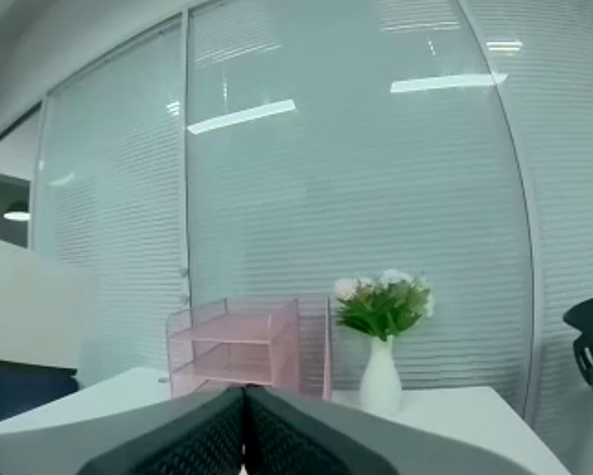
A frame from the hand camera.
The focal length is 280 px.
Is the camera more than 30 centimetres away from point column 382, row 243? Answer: Yes
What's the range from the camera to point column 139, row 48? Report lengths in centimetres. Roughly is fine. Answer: 111 centimetres
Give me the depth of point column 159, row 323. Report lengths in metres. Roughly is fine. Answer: 0.92 metres
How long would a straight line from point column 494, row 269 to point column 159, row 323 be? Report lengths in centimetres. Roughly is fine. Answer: 111 centimetres
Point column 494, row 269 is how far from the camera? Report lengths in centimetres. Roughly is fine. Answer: 73 centimetres
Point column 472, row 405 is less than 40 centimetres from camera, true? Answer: No
